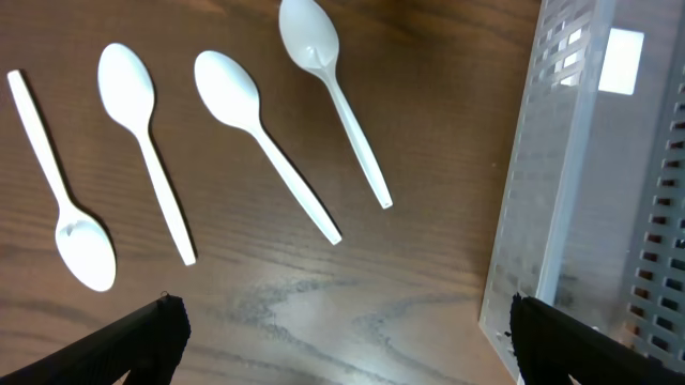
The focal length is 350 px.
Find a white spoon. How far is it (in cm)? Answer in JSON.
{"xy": [229, 94], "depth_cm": 24.9}
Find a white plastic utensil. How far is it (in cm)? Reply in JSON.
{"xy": [305, 25], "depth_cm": 24.7}
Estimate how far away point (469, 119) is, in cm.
25.5
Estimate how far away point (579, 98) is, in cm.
17.0
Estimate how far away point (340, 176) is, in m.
0.26
